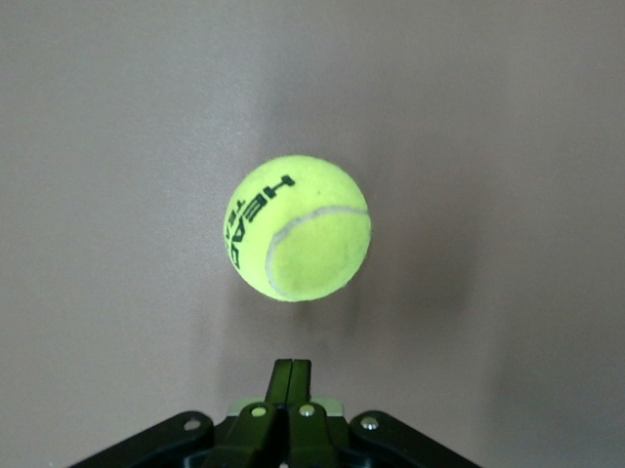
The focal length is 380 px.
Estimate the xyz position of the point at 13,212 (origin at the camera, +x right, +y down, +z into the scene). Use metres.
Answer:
(-0.154, -0.013, 0.191)

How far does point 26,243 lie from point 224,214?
10.2cm

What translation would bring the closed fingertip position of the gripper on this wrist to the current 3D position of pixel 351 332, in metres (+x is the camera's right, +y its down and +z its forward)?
(0.030, -0.010, 0.044)

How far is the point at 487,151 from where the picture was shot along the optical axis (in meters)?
0.20

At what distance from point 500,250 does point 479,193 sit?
0.03 m

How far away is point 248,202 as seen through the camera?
153mm

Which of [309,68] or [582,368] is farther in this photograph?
[582,368]

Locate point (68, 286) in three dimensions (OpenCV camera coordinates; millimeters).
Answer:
(-129, 25, 196)

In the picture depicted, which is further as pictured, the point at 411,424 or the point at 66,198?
the point at 411,424

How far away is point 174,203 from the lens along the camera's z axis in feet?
0.64

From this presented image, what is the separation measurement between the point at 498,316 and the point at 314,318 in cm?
10.4

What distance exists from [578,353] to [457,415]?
0.260ft

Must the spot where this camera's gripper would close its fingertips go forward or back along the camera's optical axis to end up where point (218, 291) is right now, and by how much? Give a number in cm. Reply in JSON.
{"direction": "forward", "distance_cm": 3.7}

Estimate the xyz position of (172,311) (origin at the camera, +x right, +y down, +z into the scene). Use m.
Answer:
(-0.076, 0.039, 0.201)

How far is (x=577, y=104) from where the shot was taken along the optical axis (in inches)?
8.01

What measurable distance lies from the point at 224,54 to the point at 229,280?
0.12 m

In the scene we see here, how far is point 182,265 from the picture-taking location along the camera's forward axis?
19.9 centimetres

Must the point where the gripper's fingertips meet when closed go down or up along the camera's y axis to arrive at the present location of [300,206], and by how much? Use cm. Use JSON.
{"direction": "up", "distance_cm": 7.5}

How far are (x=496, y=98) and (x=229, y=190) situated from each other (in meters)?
0.15

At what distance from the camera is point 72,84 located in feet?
0.61

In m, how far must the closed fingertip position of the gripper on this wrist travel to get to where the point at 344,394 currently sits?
0.06

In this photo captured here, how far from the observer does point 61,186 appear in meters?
0.19

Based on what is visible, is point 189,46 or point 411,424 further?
point 411,424

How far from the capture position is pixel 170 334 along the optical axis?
20.2 cm

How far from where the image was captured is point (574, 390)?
0.721 feet
